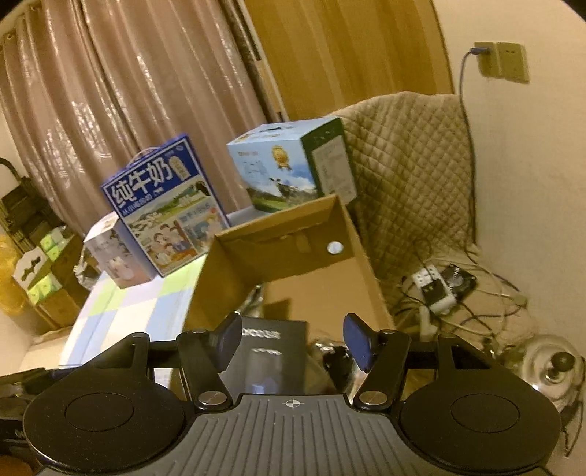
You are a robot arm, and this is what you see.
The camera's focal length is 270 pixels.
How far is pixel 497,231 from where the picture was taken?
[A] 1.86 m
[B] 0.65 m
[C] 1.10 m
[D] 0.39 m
B
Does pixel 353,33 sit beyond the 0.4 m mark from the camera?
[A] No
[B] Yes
B
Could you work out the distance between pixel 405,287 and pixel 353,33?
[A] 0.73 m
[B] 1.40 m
A
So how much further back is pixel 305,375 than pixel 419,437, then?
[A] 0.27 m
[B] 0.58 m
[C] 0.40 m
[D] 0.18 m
D
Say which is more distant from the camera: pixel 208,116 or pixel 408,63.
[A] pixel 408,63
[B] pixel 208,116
B
